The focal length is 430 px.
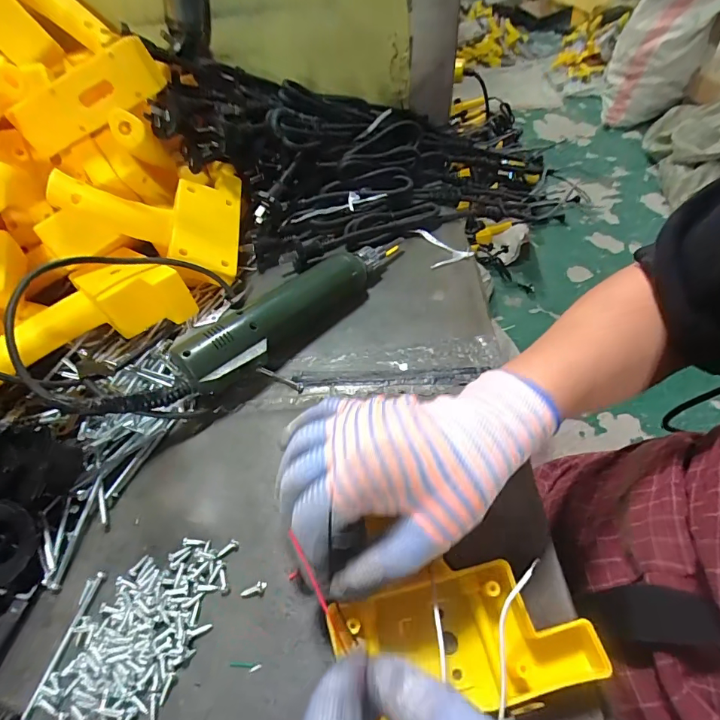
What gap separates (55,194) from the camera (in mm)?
359

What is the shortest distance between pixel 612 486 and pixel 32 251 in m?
0.589

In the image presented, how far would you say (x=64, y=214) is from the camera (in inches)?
14.27

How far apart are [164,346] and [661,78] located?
107.21 inches

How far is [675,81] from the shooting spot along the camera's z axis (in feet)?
6.847

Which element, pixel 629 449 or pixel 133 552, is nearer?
pixel 133 552

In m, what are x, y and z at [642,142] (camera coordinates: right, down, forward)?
(1.362, -1.049, 2.057)

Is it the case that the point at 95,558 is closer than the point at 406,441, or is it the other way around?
the point at 406,441

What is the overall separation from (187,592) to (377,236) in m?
0.360

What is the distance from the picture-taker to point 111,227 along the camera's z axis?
1.233 ft

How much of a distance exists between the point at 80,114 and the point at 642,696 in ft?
1.985

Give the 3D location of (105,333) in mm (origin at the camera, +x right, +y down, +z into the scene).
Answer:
(-233, -24, 389)

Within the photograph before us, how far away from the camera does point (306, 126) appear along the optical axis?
1.546 ft

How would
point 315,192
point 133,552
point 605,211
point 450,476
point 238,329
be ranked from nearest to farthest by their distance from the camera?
point 450,476 < point 133,552 < point 238,329 < point 315,192 < point 605,211

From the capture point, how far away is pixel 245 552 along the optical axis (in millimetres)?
267

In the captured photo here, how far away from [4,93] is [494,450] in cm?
49.5

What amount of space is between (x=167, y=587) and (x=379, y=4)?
1.789 ft

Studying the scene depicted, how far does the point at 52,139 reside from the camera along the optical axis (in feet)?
1.281

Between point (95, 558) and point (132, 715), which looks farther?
point (95, 558)

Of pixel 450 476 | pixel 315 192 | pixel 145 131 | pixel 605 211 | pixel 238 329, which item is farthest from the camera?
pixel 605 211

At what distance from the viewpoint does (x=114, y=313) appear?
0.349 meters

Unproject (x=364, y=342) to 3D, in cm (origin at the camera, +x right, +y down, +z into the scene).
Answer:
(0.4, -1.6, 37.3)

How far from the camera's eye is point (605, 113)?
2.236 m
